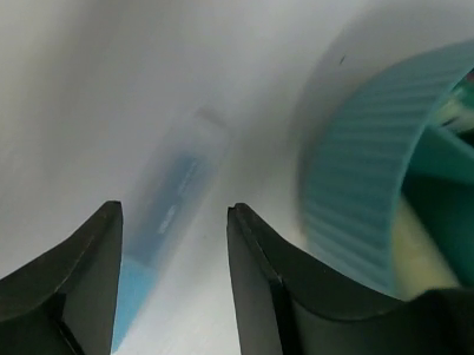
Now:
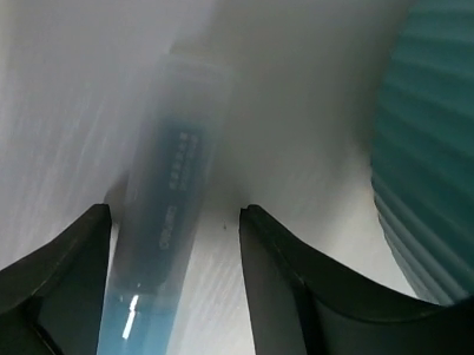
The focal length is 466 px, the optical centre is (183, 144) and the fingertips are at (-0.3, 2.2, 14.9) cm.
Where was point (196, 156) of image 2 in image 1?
[199, 176]
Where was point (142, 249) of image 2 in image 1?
[142, 234]
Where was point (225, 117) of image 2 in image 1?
[222, 154]
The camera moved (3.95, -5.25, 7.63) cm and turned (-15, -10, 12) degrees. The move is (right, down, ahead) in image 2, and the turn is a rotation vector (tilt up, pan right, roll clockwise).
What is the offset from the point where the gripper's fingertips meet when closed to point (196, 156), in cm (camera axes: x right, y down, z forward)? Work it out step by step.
In image 1: (199, 176)
Lens distortion: small
Without the rotation = (199, 176) rotated by (15, 10, -12) degrees = (276, 40)
Shift in y = 40 - 156 = -116 px
Pixels from centre = 40 - 144 = -104 px
Depth = (focal length * move down - pixels from centre * move ahead) / shift = (466 * (-5.25) - (-104) * 7.63) / (-116) = (-2446.5 - (-793.52)) / (-116) = -1652.98 / (-116) = 14.2 cm
Right of the camera = (x - centre x) * depth / focal length = (196 - 183) * 14.2 / 466 = 0.4 cm
Down from the camera = (y - centre y) * depth / focal length = (156 - 144) * 14.2 / 466 = 0.4 cm
From the fingertips = (right, down, depth) - fingertips = (0.4, 0.4, 14.2) - (-0.3, 2.2, 14.9) = (0.7, -1.8, -0.7) cm
Between the fingers? maybe
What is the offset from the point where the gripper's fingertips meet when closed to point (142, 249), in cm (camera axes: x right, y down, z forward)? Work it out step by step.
In image 1: (142, 234)
Lens distortion: small
Without the rotation = (142, 234) rotated by (15, 10, -12) degrees = (230, 109)
Shift in y = 109 - 249 = -140 px
Pixels from centre = 109 - 144 = -35 px
Depth = (focal length * move down - pixels from centre * move ahead) / shift = (466 * (-5.25) - (-35) * 7.63) / (-140) = (-2446.5 - (-267.05)) / (-140) = -2179.45 / (-140) = 15.6 cm
Right of the camera = (x - centre x) * depth / focal length = (142 - 183) * 15.6 / 466 = -1.4 cm
Down from the camera = (y - centre y) * depth / focal length = (249 - 144) * 15.6 / 466 = 3.5 cm
From the fingertips = (right, down, depth) - fingertips = (-1.4, 3.5, 15.6) - (-0.3, 2.2, 14.9) = (-1.1, 1.3, 0.7) cm
Between the fingers? maybe
